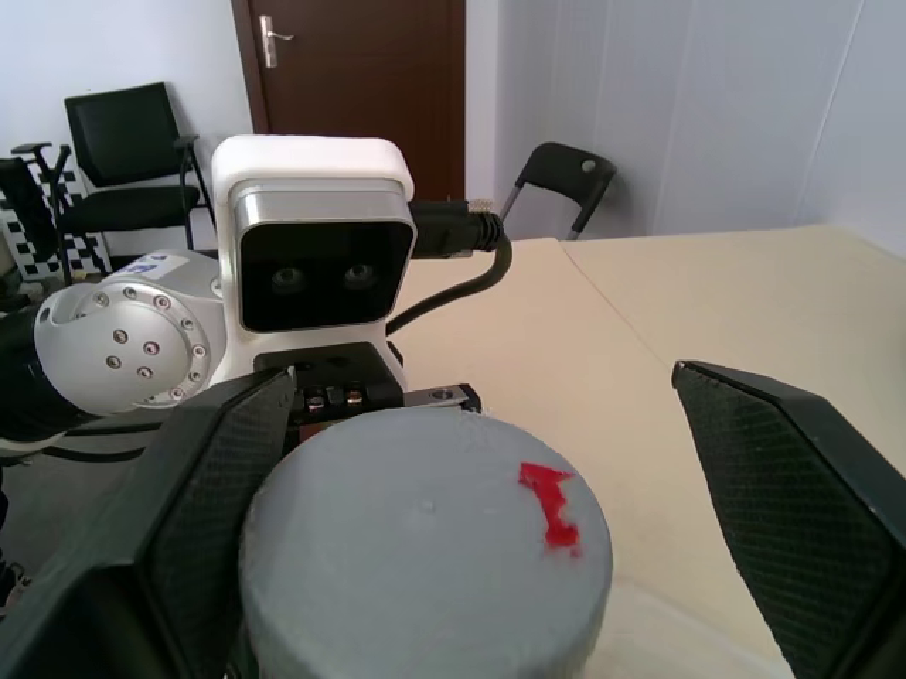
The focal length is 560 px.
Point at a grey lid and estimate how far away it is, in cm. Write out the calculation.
Pixel: (398, 559)
Opposite edges: (244, 543), (609, 543)
Apparent size = 609 - 244 = 365 px
Actual size: about 4.7 cm
Depth = focal length * actual size / apparent size = 560 * 4.7 / 365 = 7.2 cm
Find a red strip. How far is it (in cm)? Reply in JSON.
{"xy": [535, 477], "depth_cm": 7.9}
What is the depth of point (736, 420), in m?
0.082
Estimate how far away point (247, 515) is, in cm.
7.4
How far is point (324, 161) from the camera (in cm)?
13.5
